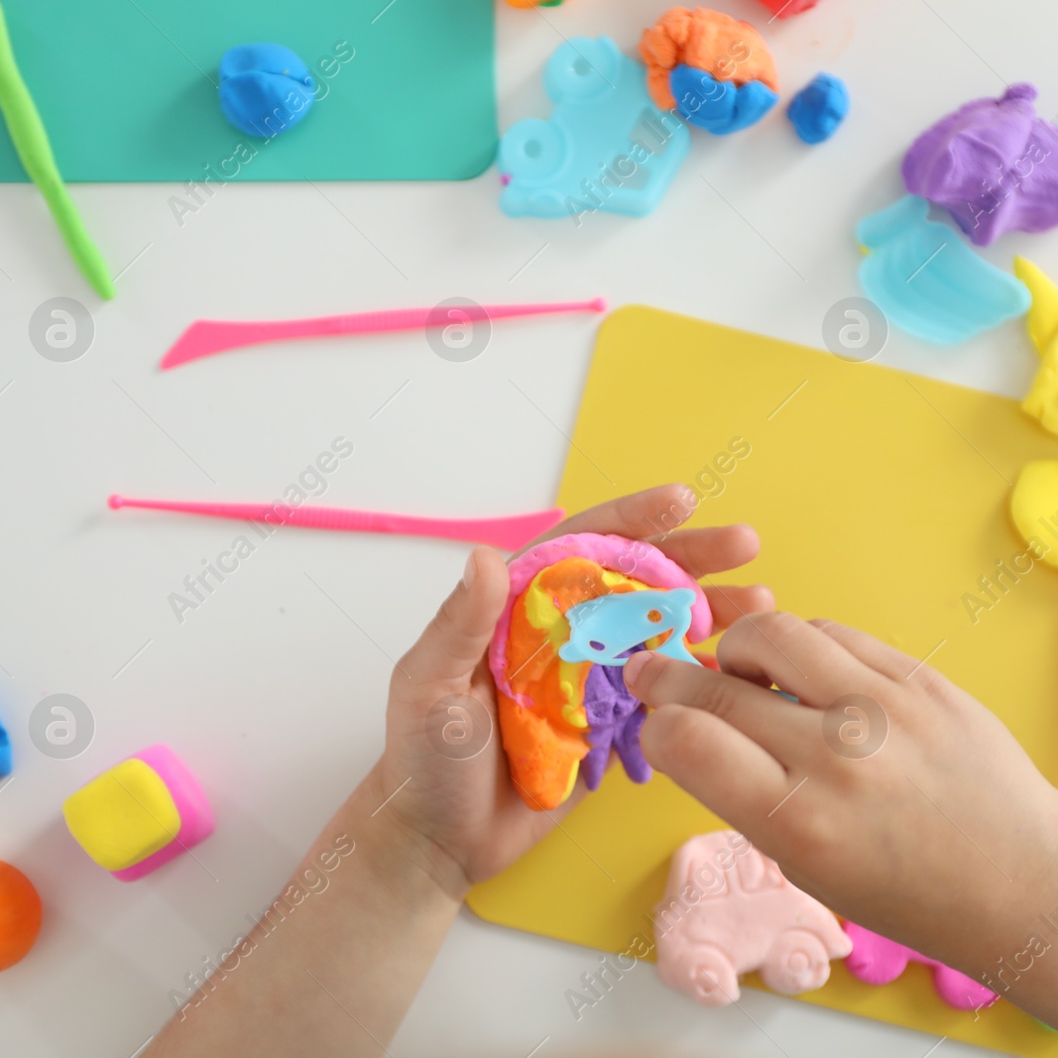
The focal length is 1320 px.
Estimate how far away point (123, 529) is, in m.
0.392
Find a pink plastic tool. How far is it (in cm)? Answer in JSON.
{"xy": [364, 519], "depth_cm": 39.0}
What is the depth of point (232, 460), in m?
0.393
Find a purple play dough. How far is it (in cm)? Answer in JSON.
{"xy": [1005, 167], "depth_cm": 38.3}
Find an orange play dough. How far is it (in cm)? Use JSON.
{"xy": [548, 681], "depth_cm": 33.9}
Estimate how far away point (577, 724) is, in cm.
33.7
